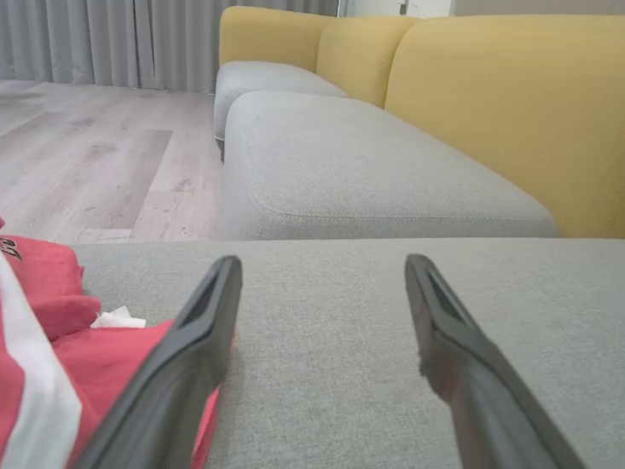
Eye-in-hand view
How far from the camera would you say the point at (587, 98) is? (in cm) A rough figure will do.
~72 centimetres
Depth to the yellow backrest at (585, 114), please. (in cm) A rough figure will do.
~72 centimetres
Report the depth value at the point at (164, 206). (in cm) A rough figure will do.
~136 centimetres
How far is the point at (281, 381) from me, looking through this camera? (in cm) A rough figure will do.
~25 centimetres
Which one is deeper in the image, the point at (197, 395) or the point at (407, 240)?
the point at (407, 240)
